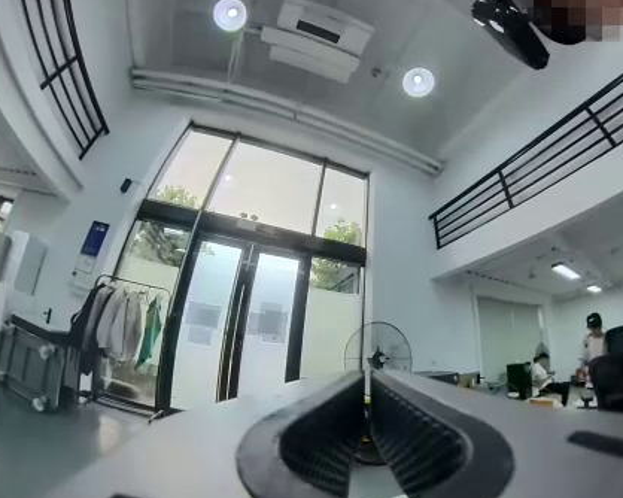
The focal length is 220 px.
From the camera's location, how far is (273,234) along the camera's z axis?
3.382 metres

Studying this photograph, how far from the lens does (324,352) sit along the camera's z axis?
9.695 feet

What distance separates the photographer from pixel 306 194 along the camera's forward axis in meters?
3.897

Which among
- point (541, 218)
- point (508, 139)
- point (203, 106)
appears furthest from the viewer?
point (203, 106)

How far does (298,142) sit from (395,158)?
1950 mm

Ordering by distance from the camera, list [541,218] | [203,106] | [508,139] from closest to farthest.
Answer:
1. [541,218]
2. [508,139]
3. [203,106]

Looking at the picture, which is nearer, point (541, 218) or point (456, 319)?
point (541, 218)

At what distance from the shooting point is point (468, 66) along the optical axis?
2.907 meters

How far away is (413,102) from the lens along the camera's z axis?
3892 mm

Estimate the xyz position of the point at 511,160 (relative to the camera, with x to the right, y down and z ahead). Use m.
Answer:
(2.808, -1.357, 2.311)

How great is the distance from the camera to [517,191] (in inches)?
86.59

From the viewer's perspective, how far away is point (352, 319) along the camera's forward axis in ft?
10.570

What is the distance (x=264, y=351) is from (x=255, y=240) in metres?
1.531

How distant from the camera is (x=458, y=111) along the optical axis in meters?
3.520

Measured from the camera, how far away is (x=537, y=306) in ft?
13.696

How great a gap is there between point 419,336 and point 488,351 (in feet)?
6.257

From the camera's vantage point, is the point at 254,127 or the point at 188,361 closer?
the point at 188,361

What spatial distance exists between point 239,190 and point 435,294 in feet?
12.230

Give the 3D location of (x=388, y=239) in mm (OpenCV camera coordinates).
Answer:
(1275, -170, 3597)

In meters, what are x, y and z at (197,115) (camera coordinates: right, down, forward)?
(-2.156, -2.389, 3.737)

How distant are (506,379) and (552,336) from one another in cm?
299.6

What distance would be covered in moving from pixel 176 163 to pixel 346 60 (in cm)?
323.1

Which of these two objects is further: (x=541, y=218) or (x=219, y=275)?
(x=219, y=275)
